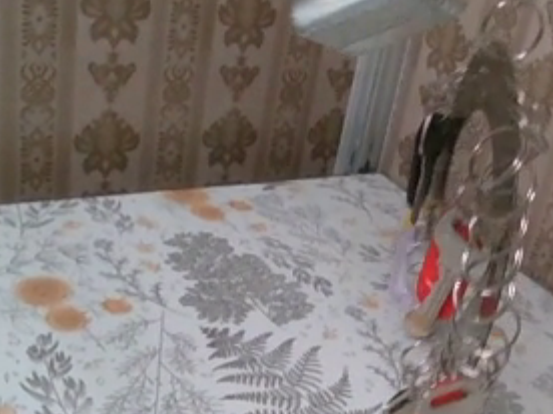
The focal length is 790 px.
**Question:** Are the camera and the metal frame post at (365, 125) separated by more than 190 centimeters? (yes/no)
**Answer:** no

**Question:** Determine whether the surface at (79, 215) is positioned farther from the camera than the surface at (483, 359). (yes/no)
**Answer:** yes

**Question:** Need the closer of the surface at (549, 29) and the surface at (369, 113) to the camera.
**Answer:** surface at (549, 29)

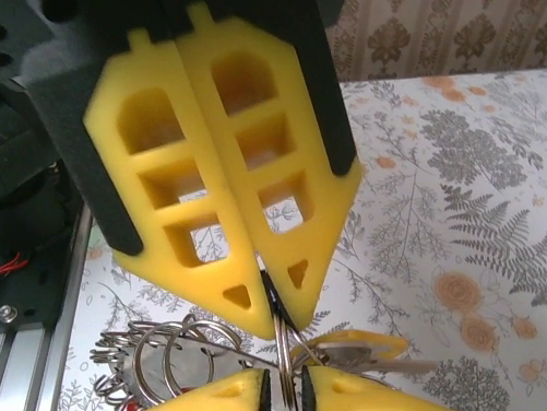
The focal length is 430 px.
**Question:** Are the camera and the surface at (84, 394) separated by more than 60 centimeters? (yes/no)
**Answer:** no

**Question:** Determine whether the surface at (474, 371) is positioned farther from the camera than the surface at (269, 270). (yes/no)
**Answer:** yes

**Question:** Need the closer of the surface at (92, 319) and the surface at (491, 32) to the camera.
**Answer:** surface at (92, 319)

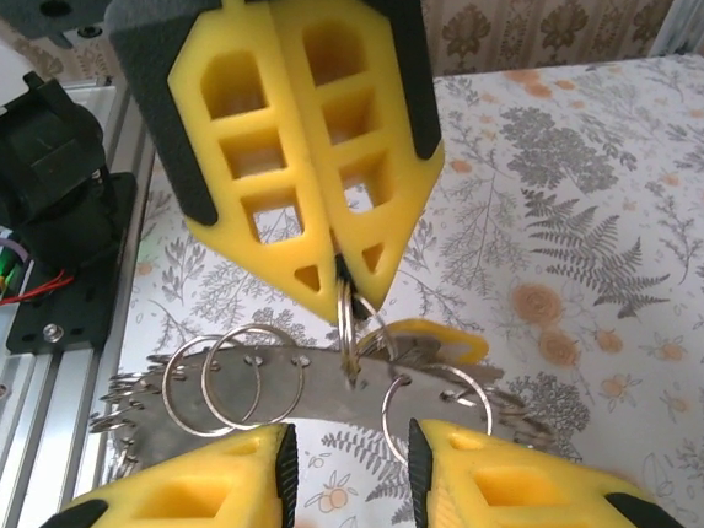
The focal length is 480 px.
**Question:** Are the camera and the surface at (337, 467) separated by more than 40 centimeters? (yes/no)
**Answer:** no

